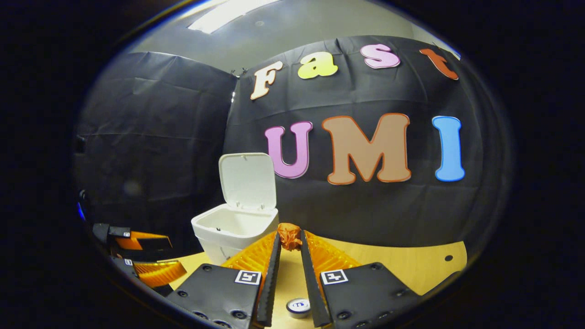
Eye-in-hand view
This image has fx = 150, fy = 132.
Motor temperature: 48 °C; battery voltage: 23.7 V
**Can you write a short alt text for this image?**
A fisheye view of a gripper at work on a table, in front of a black backdrop with colorful lettering.

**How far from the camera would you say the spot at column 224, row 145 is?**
About 961 mm.

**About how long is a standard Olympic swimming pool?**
An Olympic swimming pool is 50 metres long.

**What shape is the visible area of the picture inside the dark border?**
It is roughly round, like a wide oval.

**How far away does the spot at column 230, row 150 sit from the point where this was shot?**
About 965 mm.

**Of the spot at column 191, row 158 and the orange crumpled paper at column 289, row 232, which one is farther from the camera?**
The spot at column 191, row 158.

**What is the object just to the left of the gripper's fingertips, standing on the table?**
It is a small white bin with its lid open.

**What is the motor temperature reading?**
48 °C

